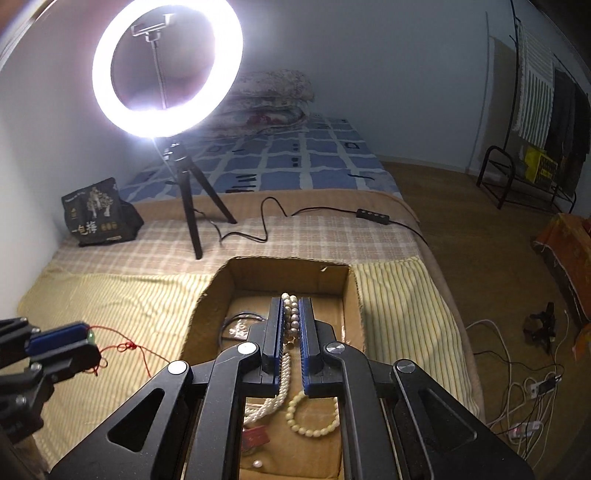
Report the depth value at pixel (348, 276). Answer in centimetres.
Approximately 27.1 centimetres.

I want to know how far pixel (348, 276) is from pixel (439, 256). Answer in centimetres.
Looks like 77.8 centimetres.

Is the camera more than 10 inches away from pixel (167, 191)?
yes

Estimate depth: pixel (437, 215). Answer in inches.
It's 40.5 inches away.

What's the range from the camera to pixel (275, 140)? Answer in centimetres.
Looks like 90.6 centimetres.

